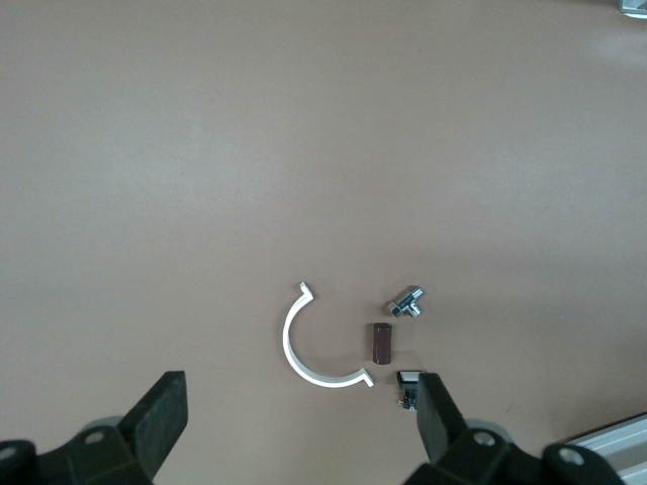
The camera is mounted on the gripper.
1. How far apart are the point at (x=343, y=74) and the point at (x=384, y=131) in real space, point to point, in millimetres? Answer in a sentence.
The Euclidean distance from the point at (x=343, y=74) to the point at (x=384, y=131) measures 108 mm.
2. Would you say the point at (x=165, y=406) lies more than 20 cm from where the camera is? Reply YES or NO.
NO
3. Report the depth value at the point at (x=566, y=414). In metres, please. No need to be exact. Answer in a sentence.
The z-distance from the camera to the point at (x=566, y=414) is 0.66 m.
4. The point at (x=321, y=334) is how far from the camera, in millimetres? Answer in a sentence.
From where the picture was taken, the point at (x=321, y=334) is about 641 mm away.
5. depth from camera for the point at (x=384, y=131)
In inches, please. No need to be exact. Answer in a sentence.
The point at (x=384, y=131) has a depth from the camera of 24 in.
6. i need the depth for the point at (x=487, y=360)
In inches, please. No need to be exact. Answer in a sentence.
The camera sees the point at (x=487, y=360) at a depth of 26 in.
